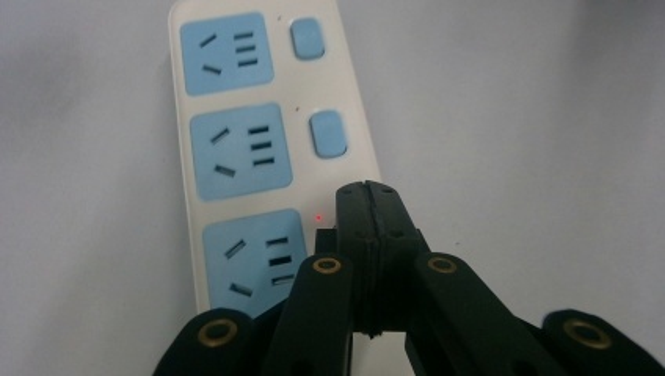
Give the pixel coordinates of a small red light.
319,216
For this image, determine the depth of pixel 375,177. Measure in centimetres.
12.5
From this vantage point, how far off is pixel 651,159? Measure in centimetres.
15.7
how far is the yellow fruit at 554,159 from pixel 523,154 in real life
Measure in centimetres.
not in the image
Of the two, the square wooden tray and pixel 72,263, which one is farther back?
square wooden tray not visible
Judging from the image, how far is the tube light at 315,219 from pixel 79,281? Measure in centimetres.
not in this picture
